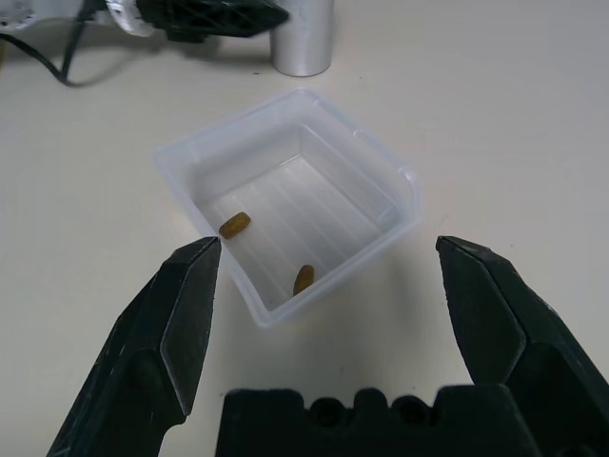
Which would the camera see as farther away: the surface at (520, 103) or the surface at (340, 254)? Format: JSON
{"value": "surface at (520, 103)"}
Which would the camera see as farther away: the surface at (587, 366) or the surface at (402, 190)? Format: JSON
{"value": "surface at (402, 190)"}
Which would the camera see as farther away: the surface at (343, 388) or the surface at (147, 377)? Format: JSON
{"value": "surface at (343, 388)"}
